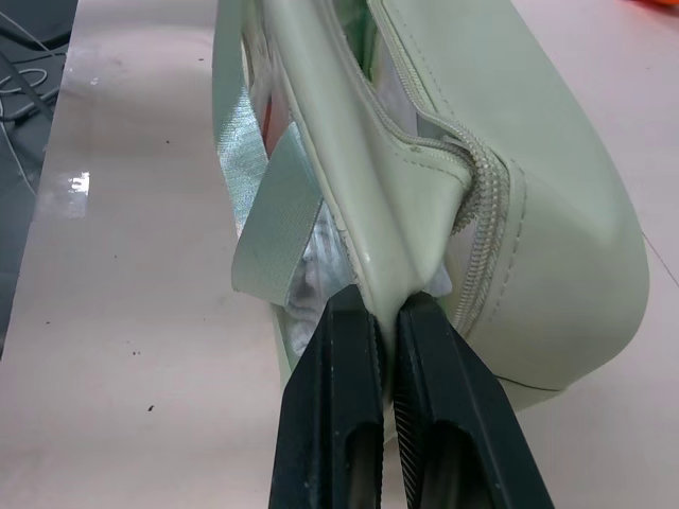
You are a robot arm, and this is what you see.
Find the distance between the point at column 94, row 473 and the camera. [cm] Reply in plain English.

The point at column 94, row 473 has a depth from the camera of 17.6 cm.

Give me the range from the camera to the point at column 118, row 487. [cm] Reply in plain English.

Relative to the camera, the point at column 118, row 487 sits at a depth of 17.4 cm.

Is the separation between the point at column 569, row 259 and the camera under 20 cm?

Yes.

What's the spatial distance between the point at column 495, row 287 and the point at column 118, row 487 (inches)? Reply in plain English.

The estimated distance from the point at column 118, row 487 to the point at column 495, row 287 is 6.9 in.

